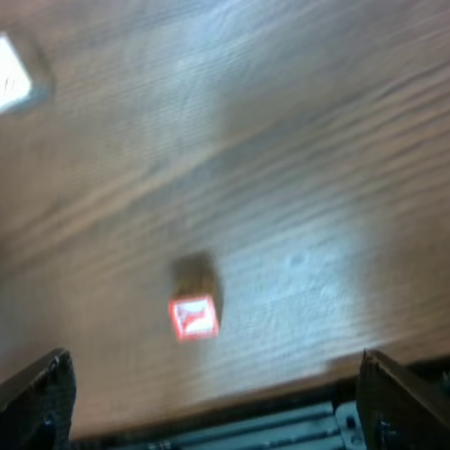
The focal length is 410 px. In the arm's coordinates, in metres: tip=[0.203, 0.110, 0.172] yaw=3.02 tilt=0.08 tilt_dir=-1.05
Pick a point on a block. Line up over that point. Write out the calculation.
Block: pixel (5, 69)
Where the gripper would land: (229, 178)
Error right in the picture: about -0.125 m
Error up in the picture: about 0.066 m
Picture right, in the arm's axes = (cos(yaw), sin(yaw)) = (cos(3.02), sin(3.02)) = (-0.993, 0.121)
Picture up, in the arm's axes = (-sin(yaw), cos(yaw)) = (-0.121, -0.993)
Move = error right * picture right + error up * picture up = -0.125 * (-0.993, 0.121) + 0.066 * (-0.121, -0.993) = (0.116, -0.081) m
Goal = tip + move = (0.203, 0.110) + (0.116, -0.081) = (0.319, 0.029) m
Distance to move = sqrt(0.116^2 + (-0.081)^2) = 0.141 m
Lined up before moving (within 0.02 m)? 0.141 >= 0.02, so no
